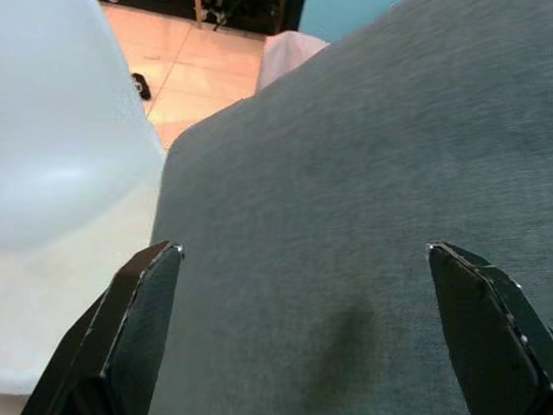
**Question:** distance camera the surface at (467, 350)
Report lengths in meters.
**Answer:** ~0.09 metres

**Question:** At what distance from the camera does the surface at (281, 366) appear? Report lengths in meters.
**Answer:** ~0.17 metres

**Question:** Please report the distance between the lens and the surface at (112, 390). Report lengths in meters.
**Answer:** ~0.07 metres

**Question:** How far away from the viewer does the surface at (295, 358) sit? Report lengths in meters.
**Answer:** ~0.17 metres

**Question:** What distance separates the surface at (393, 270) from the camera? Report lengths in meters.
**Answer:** ~0.15 metres

